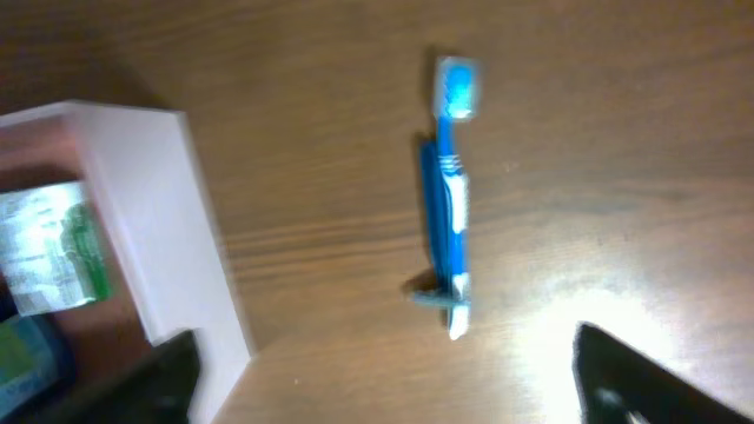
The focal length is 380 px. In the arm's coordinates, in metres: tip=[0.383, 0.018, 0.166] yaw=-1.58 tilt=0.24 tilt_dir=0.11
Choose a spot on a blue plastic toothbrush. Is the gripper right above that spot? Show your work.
Blue plastic toothbrush: pixel (443, 176)
Spot straight below the gripper: (382, 214)
Gap right in the picture ≈ 0.040 m
Gap up in the picture ≈ 0.028 m
Picture right, in the arm's axes = (cos(yaw), sin(yaw)) = (cos(-1.58), sin(-1.58)) = (-0.009, -1.000)
Picture up, in the arm's axes = (-sin(yaw), cos(yaw)) = (1.000, -0.009)
Move = gap right · picture right + gap up · picture up = 0.040 · (-0.009, -1.000) + 0.028 · (1.000, -0.009) = (0.028, -0.040) m
New position = tip + move = (0.383, 0.018) + (0.028, -0.040) = (0.411, -0.022) m
Distance to move = √(0.028² + (-0.040)²) = 0.049 m
Lined up (within 0.02 m)? 0.049 ≥ 0.02, so no
